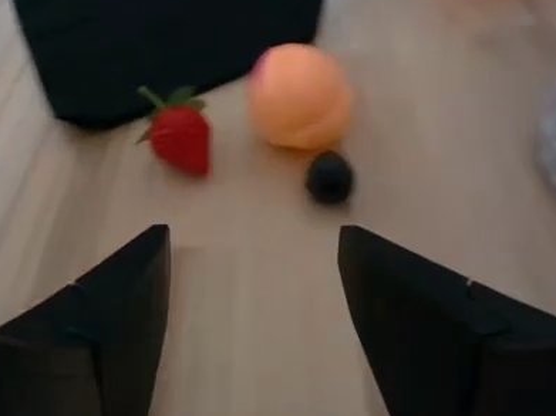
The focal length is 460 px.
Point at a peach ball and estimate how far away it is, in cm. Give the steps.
Pixel: (300, 94)
Edge pixels: (248, 97), (353, 97)
Size in the image = 353 - 248 = 105 px
Real size ≈ 5.0 cm
Distance from the camera = focal length × real size / size in the image = 460 × 5.0 / 105 = 21.9 cm
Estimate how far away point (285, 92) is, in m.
0.21
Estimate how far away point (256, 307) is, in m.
0.19
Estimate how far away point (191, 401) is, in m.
0.17
